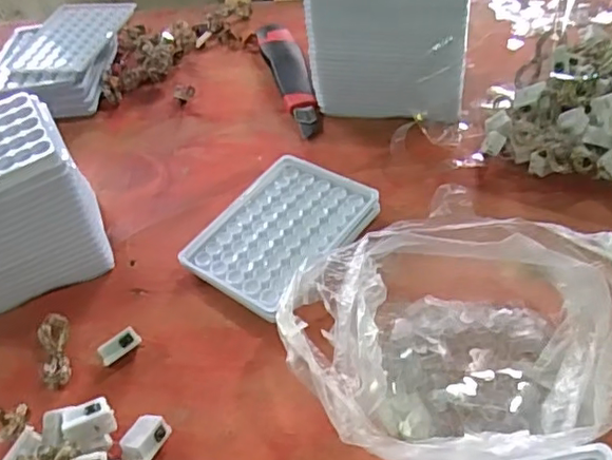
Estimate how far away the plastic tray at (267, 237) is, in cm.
45.9
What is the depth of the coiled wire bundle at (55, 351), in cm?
41.0
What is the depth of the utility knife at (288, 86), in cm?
60.6
